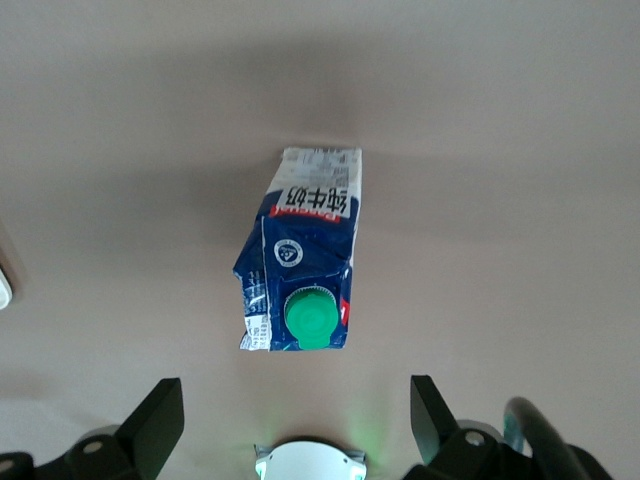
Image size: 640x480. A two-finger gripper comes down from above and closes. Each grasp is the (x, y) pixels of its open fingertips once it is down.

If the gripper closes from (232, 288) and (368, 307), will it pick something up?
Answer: Yes

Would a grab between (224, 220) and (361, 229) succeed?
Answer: No

